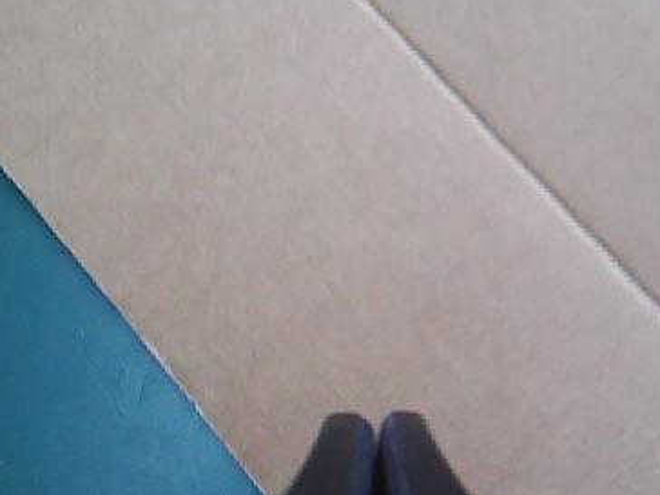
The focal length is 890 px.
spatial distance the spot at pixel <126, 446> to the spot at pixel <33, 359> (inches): 1.2
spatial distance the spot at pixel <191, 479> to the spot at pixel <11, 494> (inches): 1.6
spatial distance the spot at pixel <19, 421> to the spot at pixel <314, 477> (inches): 5.3
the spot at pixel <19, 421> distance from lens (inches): 8.4
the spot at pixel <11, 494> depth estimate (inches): 8.2
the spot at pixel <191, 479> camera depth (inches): 8.2
